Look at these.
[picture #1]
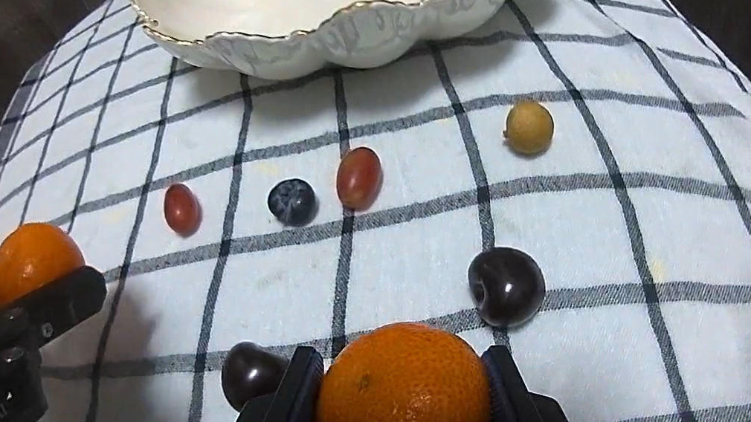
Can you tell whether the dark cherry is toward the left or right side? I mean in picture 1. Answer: Right
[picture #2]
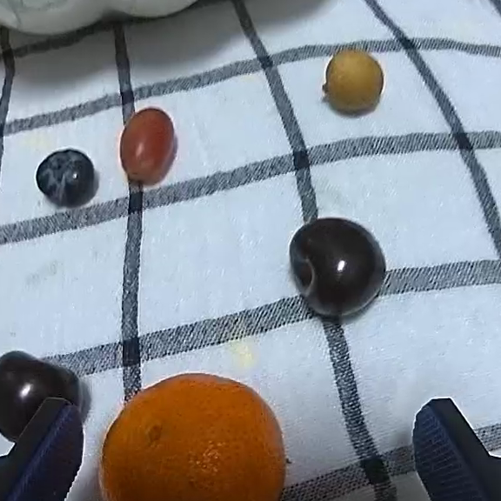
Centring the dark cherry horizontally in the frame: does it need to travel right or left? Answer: Left
